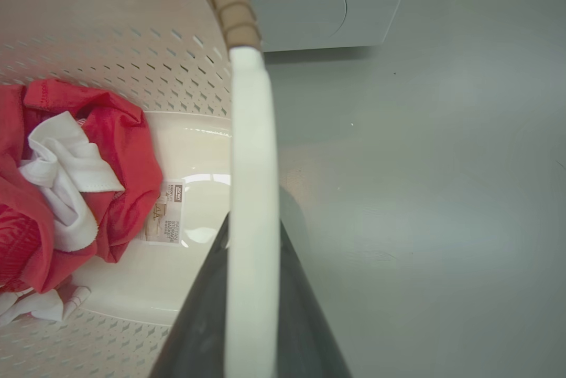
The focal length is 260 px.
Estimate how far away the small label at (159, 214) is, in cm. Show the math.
Real span ≈ 5.0 cm
Edges: (158, 241), (162, 184)
Span in the image = √((162 - 158)² + (241 - 184)²) = 57 px
Depth = focal length · real span / span in the image = 260 · 5.0 / 57 = 22.8 cm
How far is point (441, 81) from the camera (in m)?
0.20
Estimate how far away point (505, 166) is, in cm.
18.8
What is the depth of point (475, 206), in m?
0.19
